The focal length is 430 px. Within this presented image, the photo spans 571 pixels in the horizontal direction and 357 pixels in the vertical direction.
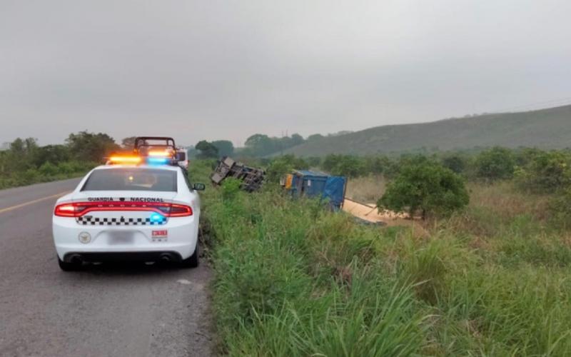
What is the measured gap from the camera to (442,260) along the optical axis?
4.89m

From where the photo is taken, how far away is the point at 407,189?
52.2ft

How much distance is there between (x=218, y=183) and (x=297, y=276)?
15.9 metres

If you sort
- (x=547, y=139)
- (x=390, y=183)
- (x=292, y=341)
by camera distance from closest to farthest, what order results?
(x=292, y=341) → (x=390, y=183) → (x=547, y=139)

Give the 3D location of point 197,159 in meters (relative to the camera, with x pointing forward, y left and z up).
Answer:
(70.00, 14.27, 3.06)

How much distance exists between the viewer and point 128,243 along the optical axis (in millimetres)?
5402

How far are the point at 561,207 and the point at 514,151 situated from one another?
21.2 meters

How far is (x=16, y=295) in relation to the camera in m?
5.01

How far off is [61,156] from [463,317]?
4318 cm

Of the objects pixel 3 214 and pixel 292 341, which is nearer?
pixel 292 341

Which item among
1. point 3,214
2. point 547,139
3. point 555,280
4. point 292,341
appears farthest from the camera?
point 547,139

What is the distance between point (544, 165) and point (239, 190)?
1408 cm

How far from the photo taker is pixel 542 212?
15.6m

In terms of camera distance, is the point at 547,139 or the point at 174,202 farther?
the point at 547,139

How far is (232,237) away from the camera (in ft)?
20.6

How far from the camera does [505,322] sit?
3.83 m

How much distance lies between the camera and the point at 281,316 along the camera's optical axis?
140 inches

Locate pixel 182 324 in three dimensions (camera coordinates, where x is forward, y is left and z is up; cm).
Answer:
(423, 101, -143)

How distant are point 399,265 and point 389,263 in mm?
117

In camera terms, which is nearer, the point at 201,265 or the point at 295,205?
the point at 201,265

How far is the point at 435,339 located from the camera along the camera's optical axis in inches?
132

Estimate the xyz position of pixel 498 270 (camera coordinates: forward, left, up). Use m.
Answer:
(5.37, -2.65, -1.14)

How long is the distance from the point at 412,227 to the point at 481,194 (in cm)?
1440
